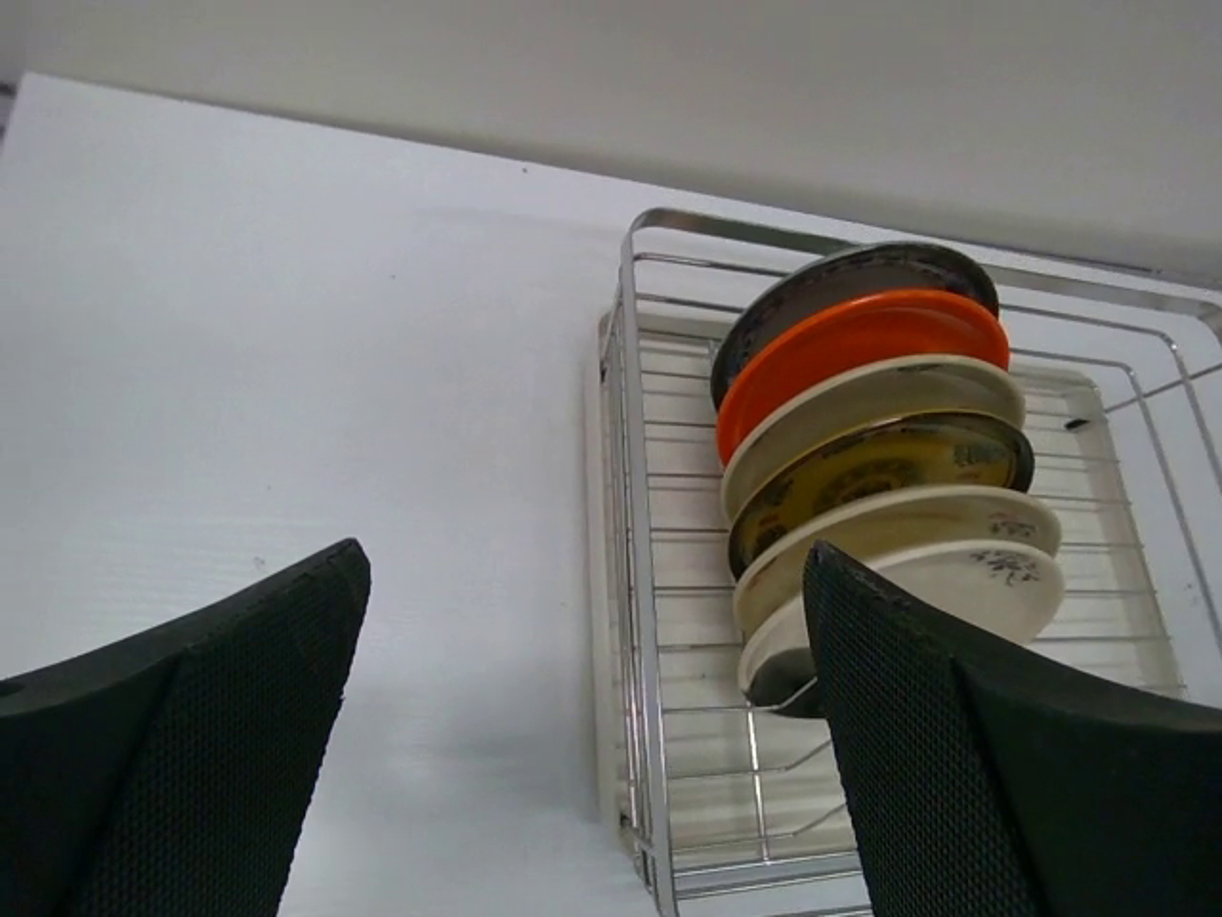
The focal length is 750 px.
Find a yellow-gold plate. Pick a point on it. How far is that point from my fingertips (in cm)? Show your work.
Where the fingertips would meet: at (580, 549), depth ≈ 14.9 cm
Yellow-gold plate: at (940, 447), depth ≈ 34.9 cm
Forward = object depth - fingertip depth = 34.9 - 14.9 = 20.0 cm
Right of the fingertips ≈ 16.0 cm
Down from the fingertips ≈ -2.5 cm
Distance = √(forward² + right² + down²) = √(20.0² + 16.0² + (-2.5)²) = 25.7 cm
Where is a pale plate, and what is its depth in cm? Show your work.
Pixel: (919, 383)
Edge pixels: (726, 466), (1008, 375)
Span in the image = √((1008 - 726)² + (466 - 375)²) = 296 px
Physical span ≈ 13.0 cm
Distance = focal length · physical span / span in the image = 750 · 13.0 / 296 = 32.9 cm
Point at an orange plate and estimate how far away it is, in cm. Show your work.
Pixel: (898, 323)
Edge pixels: (722, 403), (990, 313)
Span in the image = √((990 - 722)² + (403 - 313)²) = 283 px
Physical span ≈ 12.8 cm
Distance = focal length · physical span / span in the image = 750 · 12.8 / 283 = 33.9 cm
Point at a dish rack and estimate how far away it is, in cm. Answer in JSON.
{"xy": [722, 801], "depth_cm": 39.1}
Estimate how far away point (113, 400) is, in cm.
37.7
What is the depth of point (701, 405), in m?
0.45
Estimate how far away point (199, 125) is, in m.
0.44
